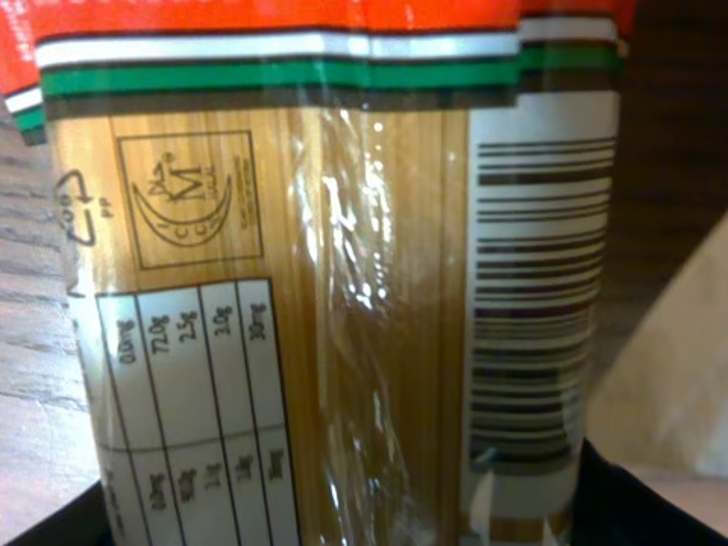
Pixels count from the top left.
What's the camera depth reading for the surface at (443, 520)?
6.4 cm, roughly.
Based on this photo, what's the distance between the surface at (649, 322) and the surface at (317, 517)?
They're about 6.7 cm apart.
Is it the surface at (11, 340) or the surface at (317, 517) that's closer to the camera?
Looks like the surface at (317, 517).
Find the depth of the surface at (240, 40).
I'd estimate 5.3 cm.
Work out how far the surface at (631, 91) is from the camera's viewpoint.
It's about 7.7 cm away.
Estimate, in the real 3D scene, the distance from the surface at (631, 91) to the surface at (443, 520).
Estimated: 7.0 cm.
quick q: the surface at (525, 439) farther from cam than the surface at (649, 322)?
no
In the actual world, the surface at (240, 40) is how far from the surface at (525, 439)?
Straight line: 5.8 cm.
